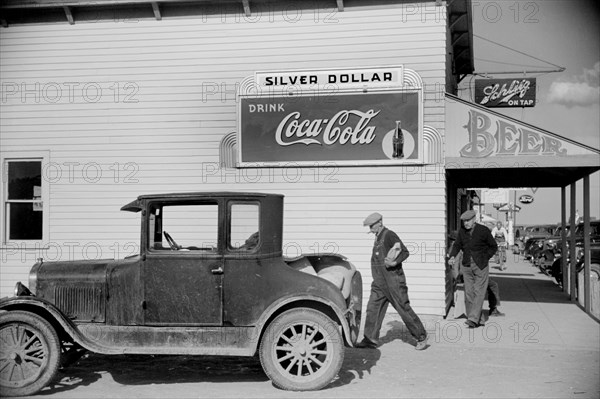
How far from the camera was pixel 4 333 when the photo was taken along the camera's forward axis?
22.0 ft

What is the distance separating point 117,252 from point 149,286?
6014mm

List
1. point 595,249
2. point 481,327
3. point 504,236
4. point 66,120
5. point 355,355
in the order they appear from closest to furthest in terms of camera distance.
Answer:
1. point 355,355
2. point 481,327
3. point 66,120
4. point 595,249
5. point 504,236

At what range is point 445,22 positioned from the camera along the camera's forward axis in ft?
38.3

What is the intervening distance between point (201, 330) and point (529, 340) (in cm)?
511

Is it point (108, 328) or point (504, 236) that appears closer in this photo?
point (108, 328)

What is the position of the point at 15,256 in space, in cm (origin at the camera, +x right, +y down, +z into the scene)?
(-554, 111, 1308)

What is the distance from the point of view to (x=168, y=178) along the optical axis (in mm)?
12555

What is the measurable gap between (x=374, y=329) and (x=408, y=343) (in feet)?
2.44

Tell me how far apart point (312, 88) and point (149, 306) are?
621cm

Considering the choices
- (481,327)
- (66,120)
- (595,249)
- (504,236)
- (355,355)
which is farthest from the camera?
(504,236)

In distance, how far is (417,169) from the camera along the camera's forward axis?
38.5 ft

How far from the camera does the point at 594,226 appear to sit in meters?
19.4

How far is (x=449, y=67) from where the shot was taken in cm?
1588

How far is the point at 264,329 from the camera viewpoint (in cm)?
692

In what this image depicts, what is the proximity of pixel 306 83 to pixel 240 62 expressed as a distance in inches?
52.9

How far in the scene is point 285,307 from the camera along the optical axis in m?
6.93

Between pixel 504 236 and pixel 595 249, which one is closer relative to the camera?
pixel 595 249

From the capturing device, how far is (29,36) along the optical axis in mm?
13078

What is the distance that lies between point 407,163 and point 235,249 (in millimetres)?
5455

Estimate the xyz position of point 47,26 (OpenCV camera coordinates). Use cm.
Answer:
(-489, -335, 1300)

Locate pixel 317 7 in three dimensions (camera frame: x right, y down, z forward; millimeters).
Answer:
(318, -3489, 12211)

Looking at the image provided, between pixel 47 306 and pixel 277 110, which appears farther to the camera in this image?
pixel 277 110
